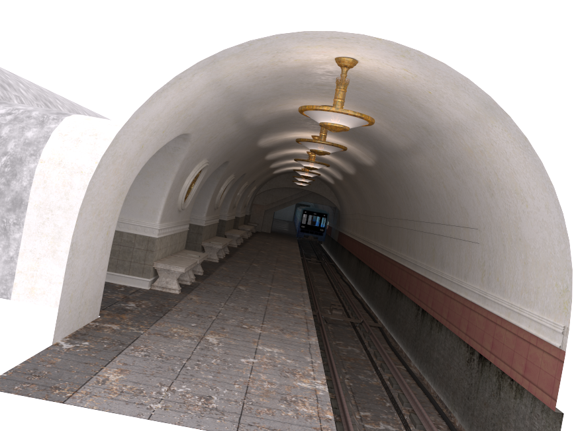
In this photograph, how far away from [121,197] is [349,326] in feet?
34.8

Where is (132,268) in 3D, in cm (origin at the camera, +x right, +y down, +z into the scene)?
(-288, 99, 1087)

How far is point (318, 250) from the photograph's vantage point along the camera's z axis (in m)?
43.4

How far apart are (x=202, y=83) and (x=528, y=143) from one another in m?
3.93

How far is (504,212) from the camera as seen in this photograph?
8252 mm

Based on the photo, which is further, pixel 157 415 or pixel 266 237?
pixel 266 237

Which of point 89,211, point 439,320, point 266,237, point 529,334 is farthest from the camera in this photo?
point 266,237

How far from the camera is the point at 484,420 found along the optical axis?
8705 mm

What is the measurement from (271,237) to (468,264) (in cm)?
2329

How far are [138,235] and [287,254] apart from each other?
1327cm

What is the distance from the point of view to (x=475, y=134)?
780 centimetres

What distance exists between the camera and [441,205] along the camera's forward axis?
37.8 feet

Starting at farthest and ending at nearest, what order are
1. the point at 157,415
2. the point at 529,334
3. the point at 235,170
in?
the point at 235,170, the point at 529,334, the point at 157,415

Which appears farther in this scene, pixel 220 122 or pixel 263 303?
pixel 263 303

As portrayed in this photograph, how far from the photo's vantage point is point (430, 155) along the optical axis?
10.5 metres

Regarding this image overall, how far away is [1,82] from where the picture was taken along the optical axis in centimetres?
1119

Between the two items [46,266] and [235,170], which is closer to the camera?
[46,266]

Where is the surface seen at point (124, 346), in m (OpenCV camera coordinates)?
(-1.96, 1.56, 7.00)

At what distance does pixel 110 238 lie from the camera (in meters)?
7.98

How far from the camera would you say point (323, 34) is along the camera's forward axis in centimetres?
661

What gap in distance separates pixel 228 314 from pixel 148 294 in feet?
5.17

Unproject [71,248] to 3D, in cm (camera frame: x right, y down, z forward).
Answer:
(-244, 37, 658)

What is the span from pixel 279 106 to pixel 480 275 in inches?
187
